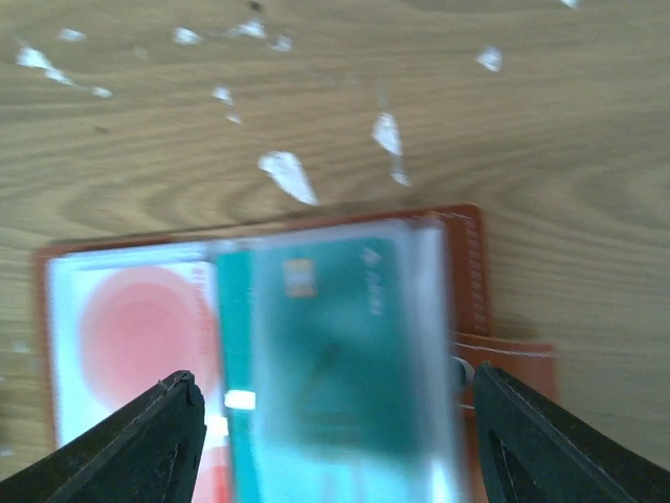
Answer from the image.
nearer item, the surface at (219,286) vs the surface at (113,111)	the surface at (219,286)
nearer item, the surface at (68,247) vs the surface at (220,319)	the surface at (220,319)
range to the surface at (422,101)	124 mm
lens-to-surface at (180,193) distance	143 mm
